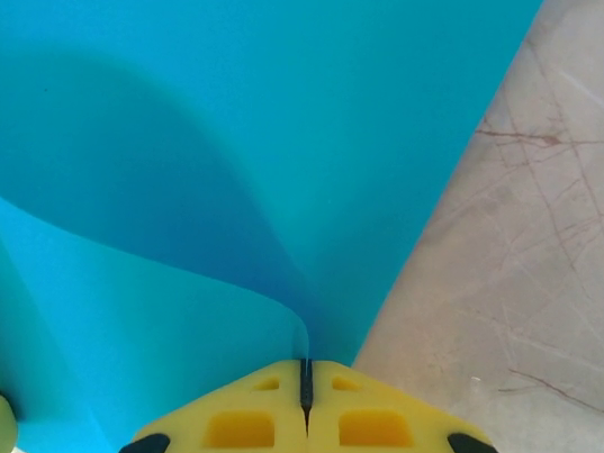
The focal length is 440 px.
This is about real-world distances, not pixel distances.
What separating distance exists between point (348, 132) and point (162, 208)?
44 millimetres

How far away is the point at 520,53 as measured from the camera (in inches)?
2.79

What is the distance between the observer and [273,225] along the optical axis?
90mm

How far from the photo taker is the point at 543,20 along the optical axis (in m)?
0.069

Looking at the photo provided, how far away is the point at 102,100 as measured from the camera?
0.094 metres

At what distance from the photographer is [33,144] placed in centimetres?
10.2

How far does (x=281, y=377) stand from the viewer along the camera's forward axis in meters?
0.082

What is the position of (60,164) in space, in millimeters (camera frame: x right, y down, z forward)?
(-56, -14, 101)

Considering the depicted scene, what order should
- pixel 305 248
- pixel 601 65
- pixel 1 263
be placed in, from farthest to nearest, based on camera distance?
pixel 1 263, pixel 305 248, pixel 601 65

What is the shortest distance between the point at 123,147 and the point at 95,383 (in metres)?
0.064

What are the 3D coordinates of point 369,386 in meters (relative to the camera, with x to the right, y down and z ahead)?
(0.012, 0.028, 0.078)

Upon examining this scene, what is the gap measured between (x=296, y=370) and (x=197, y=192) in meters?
0.041

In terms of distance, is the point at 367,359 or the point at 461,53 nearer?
the point at 461,53

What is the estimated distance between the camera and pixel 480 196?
0.079 metres

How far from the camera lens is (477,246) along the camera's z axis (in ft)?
0.267

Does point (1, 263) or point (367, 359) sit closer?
point (367, 359)

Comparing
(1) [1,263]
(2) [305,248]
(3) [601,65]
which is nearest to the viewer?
(3) [601,65]

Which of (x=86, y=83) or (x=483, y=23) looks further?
(x=86, y=83)

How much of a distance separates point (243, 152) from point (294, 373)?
4.4 cm

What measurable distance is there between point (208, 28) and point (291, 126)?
2.4 cm

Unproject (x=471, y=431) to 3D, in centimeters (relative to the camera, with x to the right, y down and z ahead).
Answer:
(2.4, 2.9, 6.4)

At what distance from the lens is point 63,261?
108 millimetres

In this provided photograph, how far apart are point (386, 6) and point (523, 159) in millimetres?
35
